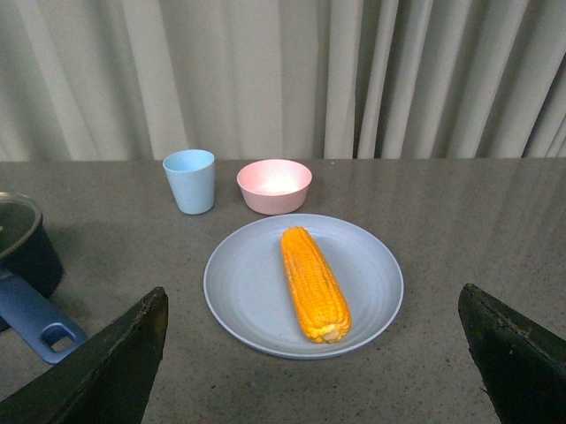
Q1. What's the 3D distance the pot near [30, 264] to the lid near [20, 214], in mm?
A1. around 104 millimeters

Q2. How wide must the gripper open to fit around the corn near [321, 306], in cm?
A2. around 4.8 centimeters

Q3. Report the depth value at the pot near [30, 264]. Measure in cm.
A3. around 36.6 centimeters

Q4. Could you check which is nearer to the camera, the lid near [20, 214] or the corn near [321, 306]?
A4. the corn

